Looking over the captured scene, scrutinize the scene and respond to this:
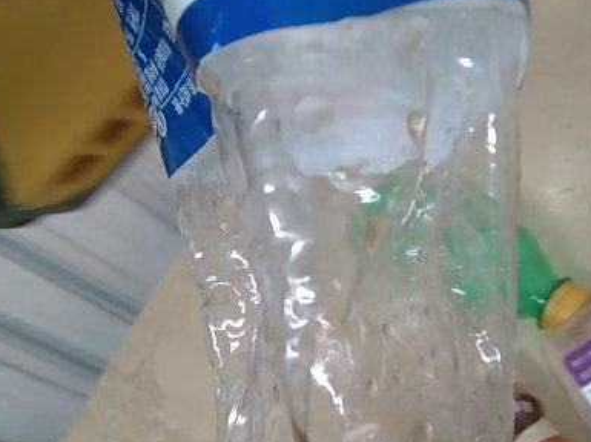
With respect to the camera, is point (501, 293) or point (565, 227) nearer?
point (501, 293)

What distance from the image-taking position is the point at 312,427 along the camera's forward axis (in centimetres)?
6.1

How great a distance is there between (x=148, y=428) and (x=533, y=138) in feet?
1.27

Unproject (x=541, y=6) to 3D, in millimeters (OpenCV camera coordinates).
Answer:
(199, -173, 487)

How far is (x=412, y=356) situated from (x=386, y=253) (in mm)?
11

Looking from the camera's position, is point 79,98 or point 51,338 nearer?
point 79,98

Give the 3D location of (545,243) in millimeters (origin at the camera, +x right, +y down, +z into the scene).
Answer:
(155, 14, 363)

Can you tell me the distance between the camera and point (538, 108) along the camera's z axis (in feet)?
1.41

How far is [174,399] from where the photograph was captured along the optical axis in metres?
0.51

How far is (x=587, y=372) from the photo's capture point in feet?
0.86

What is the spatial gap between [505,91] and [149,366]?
1.765 feet

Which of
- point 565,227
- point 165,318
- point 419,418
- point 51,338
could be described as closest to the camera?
point 419,418

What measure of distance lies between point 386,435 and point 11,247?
0.62 m

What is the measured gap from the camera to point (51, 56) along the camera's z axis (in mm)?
128

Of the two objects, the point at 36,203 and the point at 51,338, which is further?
the point at 51,338

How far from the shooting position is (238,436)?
0.07 meters

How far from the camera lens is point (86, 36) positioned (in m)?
0.12

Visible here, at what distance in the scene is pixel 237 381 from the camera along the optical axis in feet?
0.23

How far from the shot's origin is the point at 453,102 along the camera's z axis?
0.07 m

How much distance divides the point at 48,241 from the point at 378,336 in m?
0.62

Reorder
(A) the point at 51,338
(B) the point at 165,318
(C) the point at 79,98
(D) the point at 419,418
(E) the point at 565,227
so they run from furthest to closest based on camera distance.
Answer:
1. (A) the point at 51,338
2. (B) the point at 165,318
3. (E) the point at 565,227
4. (C) the point at 79,98
5. (D) the point at 419,418

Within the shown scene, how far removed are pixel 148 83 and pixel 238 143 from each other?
2.6 cm

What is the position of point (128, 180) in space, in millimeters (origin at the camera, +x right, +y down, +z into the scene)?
(-177, -42, 670)
